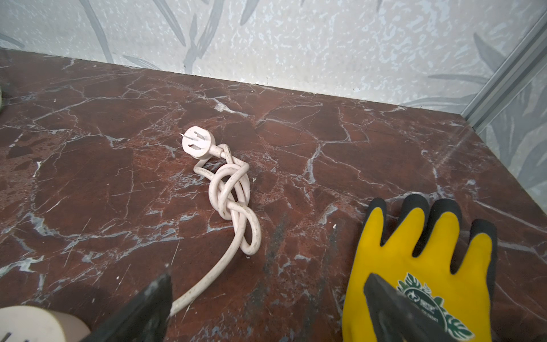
> From the camera, how far is pixel 345,289?
16.3 cm
> depth from camera for pixel 87,26
43.0 cm
> Less than 40 cm between the lens and pixel 383,189?
yes
> Pixel 265,163 — depth?
25.5 cm
> Quick check: how far is pixel 387,129 from pixel 265,163?
22.2 cm
> For this image, is the camera closer to pixel 387,129 or not, when compared with pixel 50,300?
no
> What's the depth of pixel 105,74 in this frame?
40.0 cm
> Straight-line distance, pixel 50,300 to pixel 105,74?
41.5 cm
